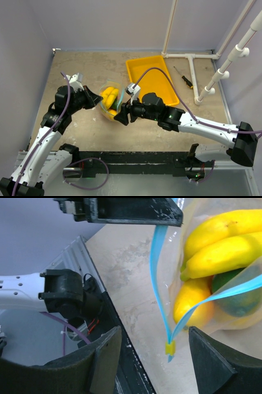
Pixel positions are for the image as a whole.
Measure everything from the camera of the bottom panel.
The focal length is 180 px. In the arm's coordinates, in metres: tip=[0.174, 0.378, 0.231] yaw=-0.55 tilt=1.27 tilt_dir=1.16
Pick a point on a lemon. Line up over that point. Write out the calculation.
Lemon: pixel (191, 300)
Going straight down, the gripper lands at: (201, 356)
Gap right in the image ~ 0.017 m (measured in the arm's xy plane; from this camera angle, the point appears left of the landing spot)
Gap up in the image ~ 0.054 m
Image right, in the arm's axes = (cos(yaw), sin(yaw)) = (cos(-0.55), sin(-0.55)) = (0.853, -0.523)
Image up, in the arm's axes = (-sin(yaw), cos(yaw)) = (0.523, 0.853)
Move = gap right * image right + gap up * image up = 0.017 * (0.853, -0.523) + 0.054 * (0.523, 0.853) = (0.043, 0.037) m
New position = tip + move = (0.174, 0.378) + (0.043, 0.037) = (0.217, 0.415) m
Length of the move = sqrt(0.043**2 + 0.037**2) = 0.057 m
Lined up already (within 0.02 m)? 0.057 >= 0.02, so no
